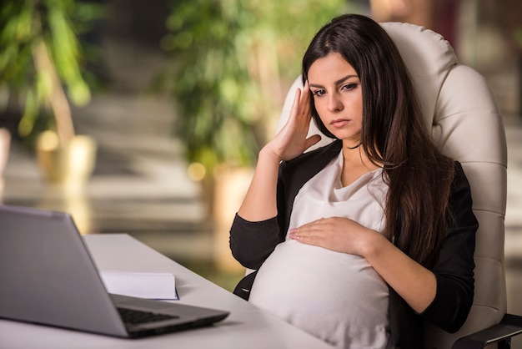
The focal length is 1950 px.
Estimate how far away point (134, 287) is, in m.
3.993
